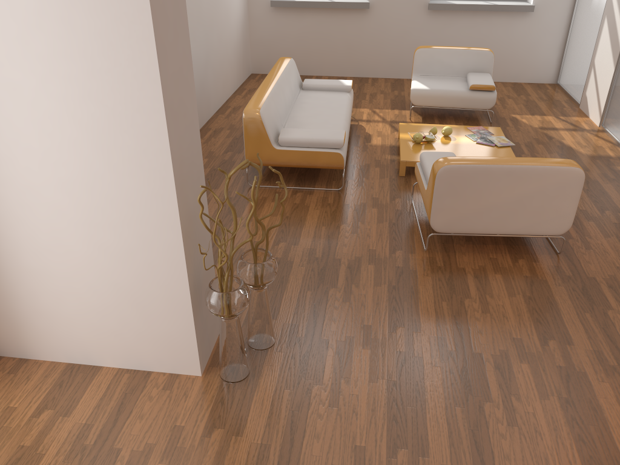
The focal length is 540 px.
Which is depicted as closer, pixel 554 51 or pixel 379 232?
pixel 379 232

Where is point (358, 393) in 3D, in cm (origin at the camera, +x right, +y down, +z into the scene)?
(23, 77, 255)

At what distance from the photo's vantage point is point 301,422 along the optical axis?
7.88 ft

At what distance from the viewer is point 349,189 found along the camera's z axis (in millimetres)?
4481

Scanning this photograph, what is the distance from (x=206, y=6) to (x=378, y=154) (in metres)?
2.47

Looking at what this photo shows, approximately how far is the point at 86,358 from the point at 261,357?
0.87m

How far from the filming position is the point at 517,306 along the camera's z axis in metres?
3.12

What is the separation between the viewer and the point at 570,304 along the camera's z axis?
3.14 metres

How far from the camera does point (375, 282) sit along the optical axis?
3.33m

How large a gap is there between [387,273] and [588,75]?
4.45 metres

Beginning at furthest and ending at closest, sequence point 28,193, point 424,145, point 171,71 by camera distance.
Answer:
1. point 424,145
2. point 28,193
3. point 171,71

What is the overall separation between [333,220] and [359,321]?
1.17 meters

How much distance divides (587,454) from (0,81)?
2.77m

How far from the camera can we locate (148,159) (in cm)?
208

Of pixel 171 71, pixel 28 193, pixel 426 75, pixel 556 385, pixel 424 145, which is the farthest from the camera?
pixel 426 75

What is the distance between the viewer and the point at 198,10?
5.49 m

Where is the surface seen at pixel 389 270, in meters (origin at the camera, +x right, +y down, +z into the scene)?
(0.51, 0.25, 3.44)

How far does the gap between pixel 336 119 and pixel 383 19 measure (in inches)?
121

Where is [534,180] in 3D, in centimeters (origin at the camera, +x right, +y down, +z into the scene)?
(138, -32, 330)

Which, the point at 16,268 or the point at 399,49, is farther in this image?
the point at 399,49

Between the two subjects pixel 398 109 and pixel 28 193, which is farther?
pixel 398 109

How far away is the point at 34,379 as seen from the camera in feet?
8.60

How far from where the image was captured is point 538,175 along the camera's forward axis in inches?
129
